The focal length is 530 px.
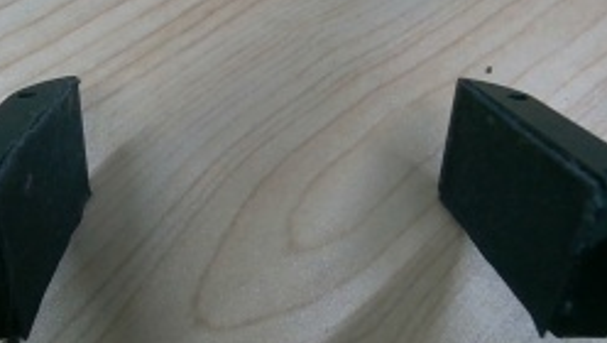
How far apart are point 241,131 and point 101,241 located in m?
0.04

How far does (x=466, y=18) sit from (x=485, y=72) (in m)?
0.01

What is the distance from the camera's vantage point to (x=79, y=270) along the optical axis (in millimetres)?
95

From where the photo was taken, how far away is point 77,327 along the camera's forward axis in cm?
9.2

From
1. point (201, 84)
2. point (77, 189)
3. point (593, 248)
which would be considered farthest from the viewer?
point (201, 84)

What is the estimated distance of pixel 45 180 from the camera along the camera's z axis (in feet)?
0.25

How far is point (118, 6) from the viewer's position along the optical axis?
115mm

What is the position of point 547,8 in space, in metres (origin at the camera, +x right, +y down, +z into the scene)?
(0.057, -0.039, 0.131)

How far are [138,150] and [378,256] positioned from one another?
51 millimetres

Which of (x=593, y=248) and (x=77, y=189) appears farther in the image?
(x=77, y=189)

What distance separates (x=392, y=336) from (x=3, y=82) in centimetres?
9.3

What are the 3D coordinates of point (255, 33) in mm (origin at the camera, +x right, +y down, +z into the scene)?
(-11, -31, 118)

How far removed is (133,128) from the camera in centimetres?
10.6

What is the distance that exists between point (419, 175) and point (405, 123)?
0.01 meters

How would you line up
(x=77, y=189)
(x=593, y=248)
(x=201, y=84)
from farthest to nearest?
1. (x=201, y=84)
2. (x=77, y=189)
3. (x=593, y=248)

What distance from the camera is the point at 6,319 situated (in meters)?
0.07

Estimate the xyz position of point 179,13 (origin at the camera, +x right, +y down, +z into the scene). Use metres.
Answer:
(-0.028, -0.036, 0.117)

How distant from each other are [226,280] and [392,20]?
7.0 cm

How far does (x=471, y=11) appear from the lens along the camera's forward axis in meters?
0.13

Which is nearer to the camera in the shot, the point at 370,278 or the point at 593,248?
the point at 593,248

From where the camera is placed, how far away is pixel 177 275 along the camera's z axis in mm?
98

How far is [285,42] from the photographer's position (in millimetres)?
118
